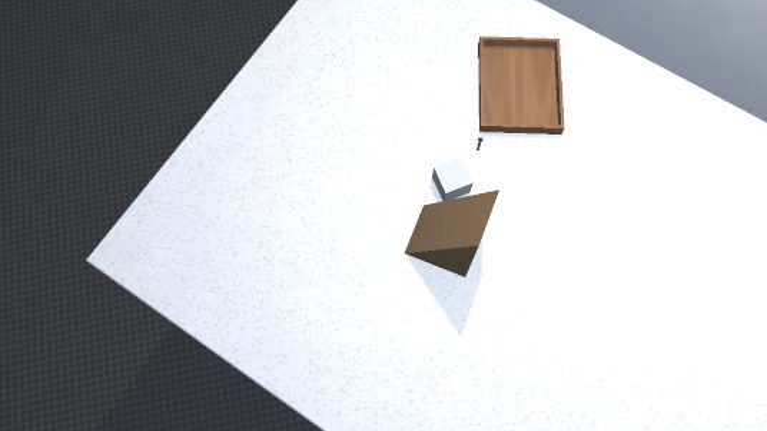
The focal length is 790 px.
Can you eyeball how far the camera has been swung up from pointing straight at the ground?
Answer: 18°
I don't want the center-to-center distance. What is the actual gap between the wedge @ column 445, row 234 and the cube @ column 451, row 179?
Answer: 1.4 centimeters
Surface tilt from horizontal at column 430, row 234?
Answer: 61°
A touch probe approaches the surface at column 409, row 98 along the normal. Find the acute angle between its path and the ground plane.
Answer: 90°
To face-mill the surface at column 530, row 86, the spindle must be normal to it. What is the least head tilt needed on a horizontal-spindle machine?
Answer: 90°
